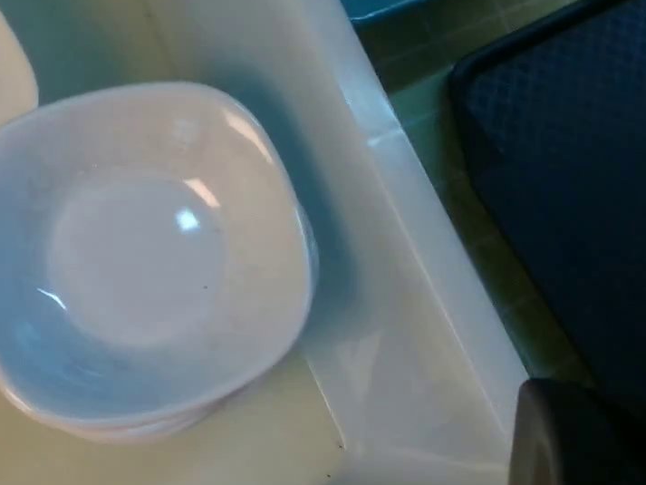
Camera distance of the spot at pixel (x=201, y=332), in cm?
About 32.4 centimeters.
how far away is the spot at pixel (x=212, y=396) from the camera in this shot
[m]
I'd estimate 0.297 meters.
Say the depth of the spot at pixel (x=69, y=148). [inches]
Roughly 12.5 inches from the viewpoint.
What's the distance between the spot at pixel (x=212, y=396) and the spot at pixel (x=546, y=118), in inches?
They're about 12.0 inches apart.
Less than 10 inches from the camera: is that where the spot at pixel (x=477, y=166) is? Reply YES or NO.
NO
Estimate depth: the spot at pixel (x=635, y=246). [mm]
Looks like 498 millimeters.
